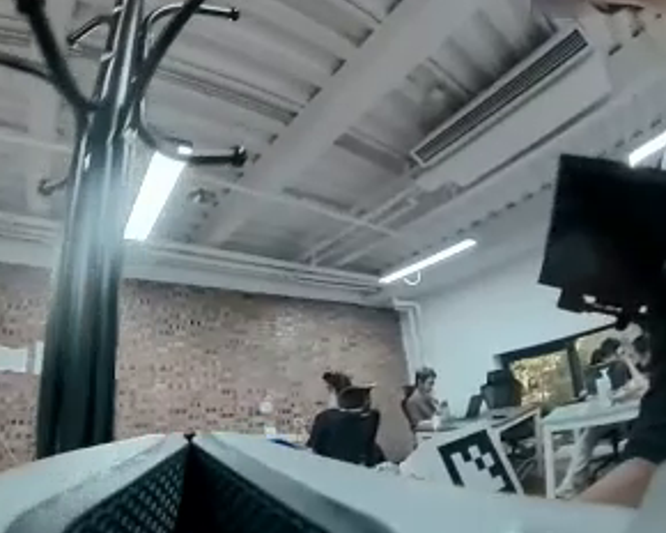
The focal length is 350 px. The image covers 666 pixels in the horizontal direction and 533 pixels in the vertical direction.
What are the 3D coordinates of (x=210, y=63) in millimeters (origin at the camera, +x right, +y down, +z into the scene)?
(-692, -1317, 1929)

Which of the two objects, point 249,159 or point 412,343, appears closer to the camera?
point 249,159

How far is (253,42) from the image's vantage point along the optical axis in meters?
1.89

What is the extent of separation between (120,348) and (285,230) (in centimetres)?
233.6

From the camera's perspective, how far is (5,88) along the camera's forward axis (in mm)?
1434

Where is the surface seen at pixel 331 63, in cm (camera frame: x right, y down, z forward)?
(6.8, -135.5, 221.9)

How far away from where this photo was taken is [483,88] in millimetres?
2706

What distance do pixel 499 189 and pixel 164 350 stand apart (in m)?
4.29

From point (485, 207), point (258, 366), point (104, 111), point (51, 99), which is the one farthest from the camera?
point (485, 207)

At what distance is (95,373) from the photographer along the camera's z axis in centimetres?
17.6

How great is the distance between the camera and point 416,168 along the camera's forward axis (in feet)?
10.84

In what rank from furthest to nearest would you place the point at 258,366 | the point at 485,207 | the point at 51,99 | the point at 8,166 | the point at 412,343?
the point at 412,343 > the point at 485,207 > the point at 258,366 > the point at 8,166 > the point at 51,99

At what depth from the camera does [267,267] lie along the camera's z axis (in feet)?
13.56

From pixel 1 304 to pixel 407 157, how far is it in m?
4.16

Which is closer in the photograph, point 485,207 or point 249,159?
point 249,159

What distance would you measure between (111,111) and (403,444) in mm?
6053

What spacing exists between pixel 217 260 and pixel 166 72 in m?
2.20

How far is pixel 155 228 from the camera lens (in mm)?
3591

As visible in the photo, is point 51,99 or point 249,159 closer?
point 51,99

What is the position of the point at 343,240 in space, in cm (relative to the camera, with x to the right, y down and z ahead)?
(12.9, -31.8, 432.7)

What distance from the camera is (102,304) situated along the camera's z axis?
193mm

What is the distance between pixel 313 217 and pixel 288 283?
114.8 centimetres

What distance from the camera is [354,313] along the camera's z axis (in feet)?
18.30
